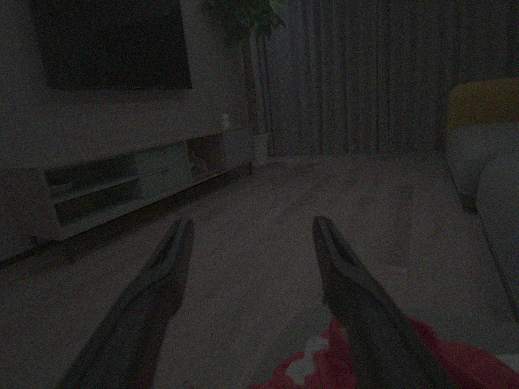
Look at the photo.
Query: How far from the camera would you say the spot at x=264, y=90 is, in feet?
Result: 12.6
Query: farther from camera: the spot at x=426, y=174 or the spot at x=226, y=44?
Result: spot at x=226, y=44
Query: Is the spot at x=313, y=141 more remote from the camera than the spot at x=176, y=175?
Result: yes
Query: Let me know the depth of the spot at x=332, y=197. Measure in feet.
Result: 6.9
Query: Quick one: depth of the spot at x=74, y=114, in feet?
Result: 5.9
